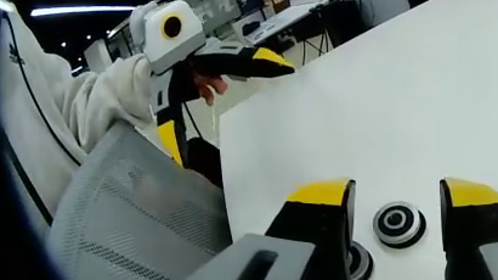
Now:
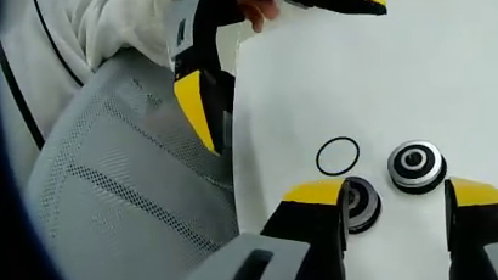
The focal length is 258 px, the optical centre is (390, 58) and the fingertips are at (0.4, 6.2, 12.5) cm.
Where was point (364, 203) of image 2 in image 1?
[358, 262]
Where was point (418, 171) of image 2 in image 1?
[400, 228]
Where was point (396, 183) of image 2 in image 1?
[383, 241]
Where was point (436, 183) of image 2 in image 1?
[417, 237]
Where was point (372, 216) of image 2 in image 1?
[366, 271]
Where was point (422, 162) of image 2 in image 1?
[402, 221]
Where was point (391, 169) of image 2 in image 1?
[377, 230]
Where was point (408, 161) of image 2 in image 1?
[390, 221]
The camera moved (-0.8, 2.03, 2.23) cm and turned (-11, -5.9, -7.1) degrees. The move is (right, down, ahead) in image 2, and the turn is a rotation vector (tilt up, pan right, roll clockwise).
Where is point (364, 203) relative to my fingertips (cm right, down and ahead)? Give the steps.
In image 1: (358, 262)
Lens distortion: too large to triangulate
Estimated depth ≈ 15.7 cm
Right of the camera ≈ -1.8 cm
Down from the camera ≈ 10.0 cm
From the fingertips = (right, down, depth) - fingertips = (-1.8, 10.0, 15.7) - (0.4, 6.2, 12.5) = (-2.2, 3.8, 3.2) cm
Would the fingertips close on that exact spot? no
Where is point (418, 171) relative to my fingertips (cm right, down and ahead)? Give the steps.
In image 1: (400, 228)
Lens distortion: too large to triangulate
Estimated depth ≈ 17.0 cm
Right of the camera ≈ 2.0 cm
Down from the camera ≈ 7.9 cm
From the fingertips = (right, down, depth) - fingertips = (2.0, 7.9, 17.0) - (0.4, 6.2, 12.5) = (1.6, 1.7, 4.5) cm
Would the fingertips close on that exact spot? no
